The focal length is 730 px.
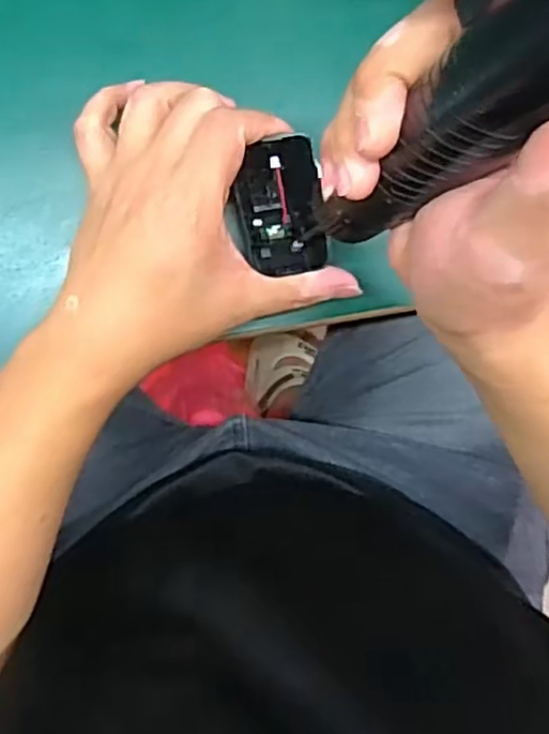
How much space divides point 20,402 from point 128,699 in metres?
0.13

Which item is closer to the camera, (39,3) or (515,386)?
(515,386)

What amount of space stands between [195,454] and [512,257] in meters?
0.38

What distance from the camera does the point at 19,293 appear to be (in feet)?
1.25

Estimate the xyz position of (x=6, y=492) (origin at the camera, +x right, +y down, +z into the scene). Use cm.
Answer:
(-11.6, 5.2, 33.3)

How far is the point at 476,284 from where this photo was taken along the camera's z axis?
0.21m

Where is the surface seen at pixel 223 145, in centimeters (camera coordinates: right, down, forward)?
(-2.4, -10.2, 32.2)

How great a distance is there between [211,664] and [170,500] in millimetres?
163

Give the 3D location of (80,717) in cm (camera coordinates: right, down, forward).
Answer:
(-7.7, 13.6, 32.2)

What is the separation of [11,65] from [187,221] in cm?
14.4

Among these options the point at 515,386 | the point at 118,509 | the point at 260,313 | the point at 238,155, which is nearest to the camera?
the point at 515,386

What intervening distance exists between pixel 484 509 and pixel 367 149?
1.195ft

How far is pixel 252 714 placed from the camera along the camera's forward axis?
307mm

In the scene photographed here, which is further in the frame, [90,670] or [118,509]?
[118,509]

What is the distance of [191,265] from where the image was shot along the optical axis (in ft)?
1.08

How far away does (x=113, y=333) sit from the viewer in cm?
33.6

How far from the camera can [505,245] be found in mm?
198

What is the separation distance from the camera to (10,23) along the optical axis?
1.187ft

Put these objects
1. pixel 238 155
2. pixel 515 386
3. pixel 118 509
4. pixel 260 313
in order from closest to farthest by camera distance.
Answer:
pixel 515 386 < pixel 238 155 < pixel 260 313 < pixel 118 509

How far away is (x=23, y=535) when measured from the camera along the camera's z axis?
0.34 m

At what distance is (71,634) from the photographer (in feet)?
1.22

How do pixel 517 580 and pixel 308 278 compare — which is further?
pixel 517 580

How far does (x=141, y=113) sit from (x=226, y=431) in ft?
0.89
